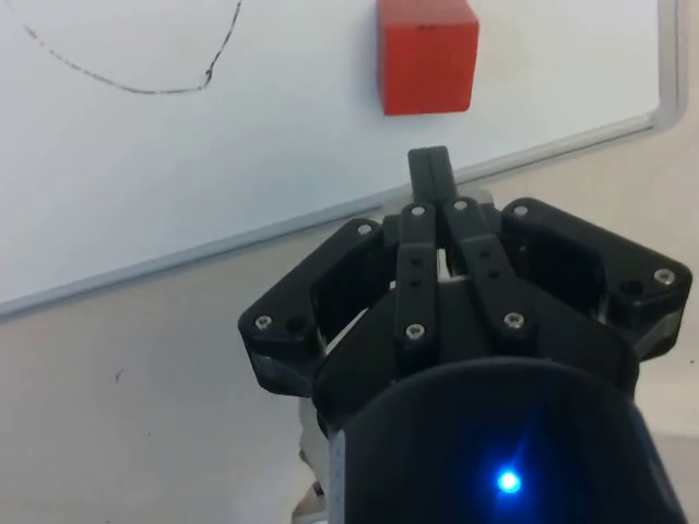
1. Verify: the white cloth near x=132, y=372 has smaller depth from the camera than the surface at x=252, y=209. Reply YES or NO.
NO
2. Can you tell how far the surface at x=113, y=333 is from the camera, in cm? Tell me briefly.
In camera coordinates, the surface at x=113, y=333 has a depth of 53.0 centimeters.
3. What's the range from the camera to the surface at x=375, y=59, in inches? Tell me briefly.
In camera coordinates, the surface at x=375, y=59 has a depth of 15.7 inches.
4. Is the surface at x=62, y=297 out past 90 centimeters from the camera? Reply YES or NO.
NO
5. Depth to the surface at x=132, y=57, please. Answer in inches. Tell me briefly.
The estimated depth of the surface at x=132, y=57 from the camera is 15.4 inches.
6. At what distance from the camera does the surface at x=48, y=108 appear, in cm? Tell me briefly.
The depth of the surface at x=48, y=108 is 40.7 centimeters.
